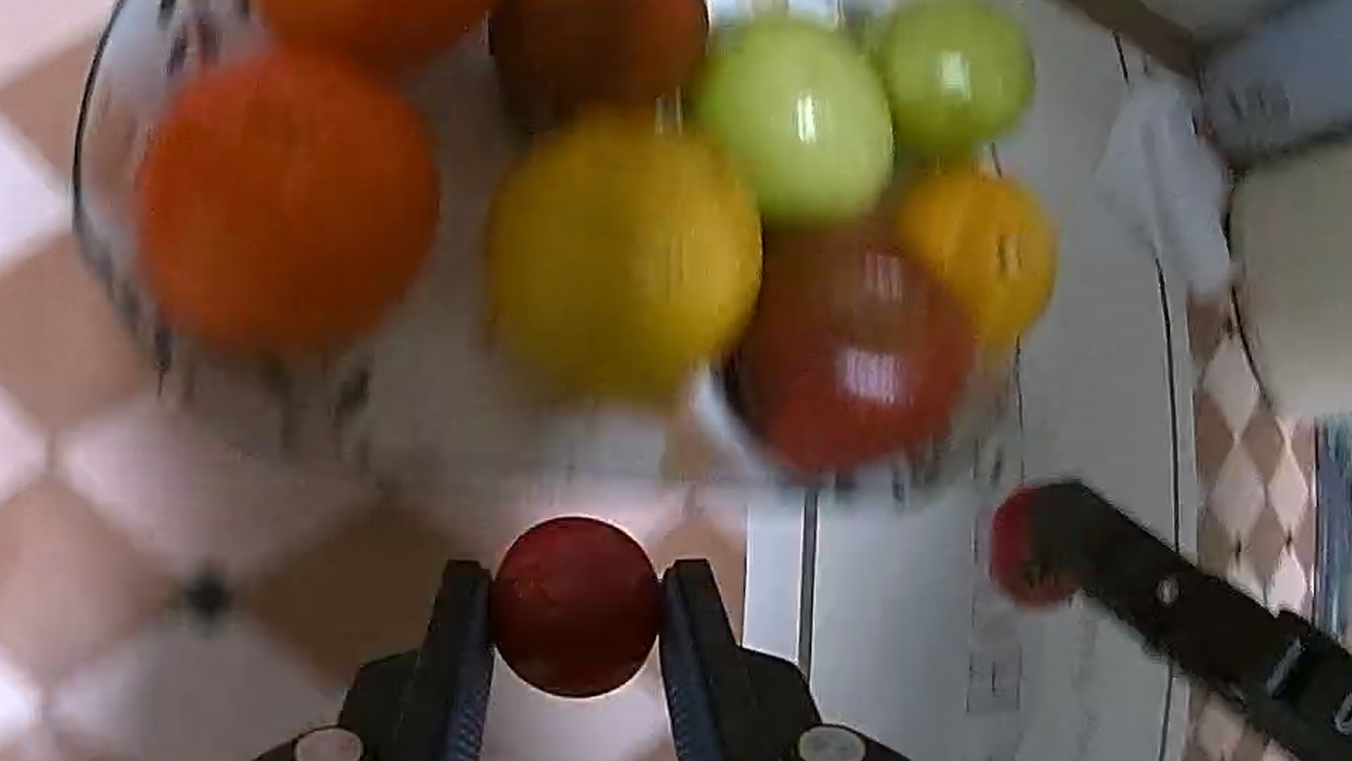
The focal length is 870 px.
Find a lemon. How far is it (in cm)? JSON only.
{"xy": [621, 232], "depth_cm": 16.8}
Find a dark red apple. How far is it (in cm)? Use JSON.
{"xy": [857, 352], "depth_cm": 18.4}
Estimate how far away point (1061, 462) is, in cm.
29.6
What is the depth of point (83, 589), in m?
0.175
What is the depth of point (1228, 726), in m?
0.329
